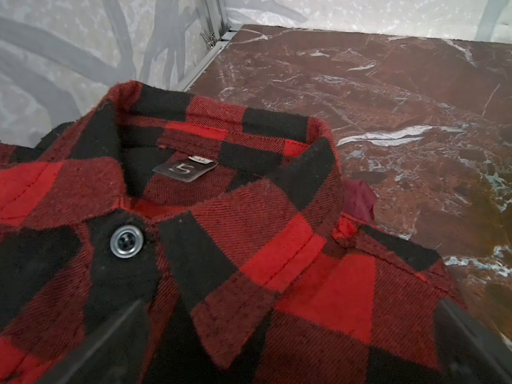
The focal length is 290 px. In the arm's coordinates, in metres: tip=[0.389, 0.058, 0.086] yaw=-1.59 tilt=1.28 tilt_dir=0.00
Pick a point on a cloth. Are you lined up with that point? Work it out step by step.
Cloth: at (291, 299)
Going straight down, the gripper lands at: (291, 338)
Error right in the picture ≈ 0.001 m
Error up in the picture ≈ 0.013 m
Picture right, in the arm's axes = (cos(yaw), sin(yaw)) = (cos(-1.59), sin(-1.59)) = (-0.019, -1.000)
Picture up, in the arm's axes = (-sin(yaw), cos(yaw)) = (1.000, -0.019)
Move = error right × picture right + error up × picture up = 0.001 × (-0.019, -1.000) + 0.013 × (1.000, -0.019) = (0.013, -0.001) m
Target = tip + move = (0.389, 0.058) + (0.013, -0.001) = (0.402, 0.057) m
Distance to move = √(0.013² + (-0.001)²) = 0.013 m
Lined up (within 0.02 m)? 0.013 < 0.02, so yes
